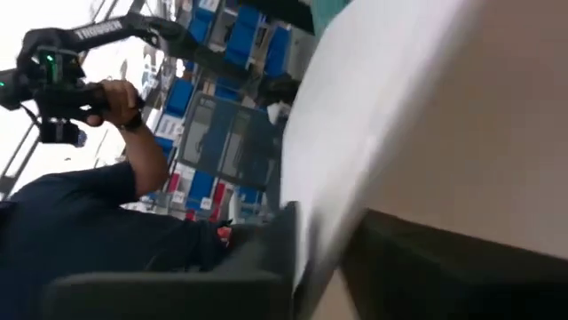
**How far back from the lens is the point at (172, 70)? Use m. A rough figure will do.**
It's roughly 3.34 m from the lens.

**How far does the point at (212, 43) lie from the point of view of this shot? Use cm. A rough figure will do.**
Estimated at 353 cm.

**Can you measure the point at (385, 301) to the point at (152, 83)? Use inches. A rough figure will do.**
That's roughly 144 in.

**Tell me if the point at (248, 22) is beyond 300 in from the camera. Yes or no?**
No.

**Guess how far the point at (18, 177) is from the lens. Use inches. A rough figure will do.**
Somewhere near 94 in.

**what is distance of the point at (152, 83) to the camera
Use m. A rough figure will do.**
3.25 m from the camera.

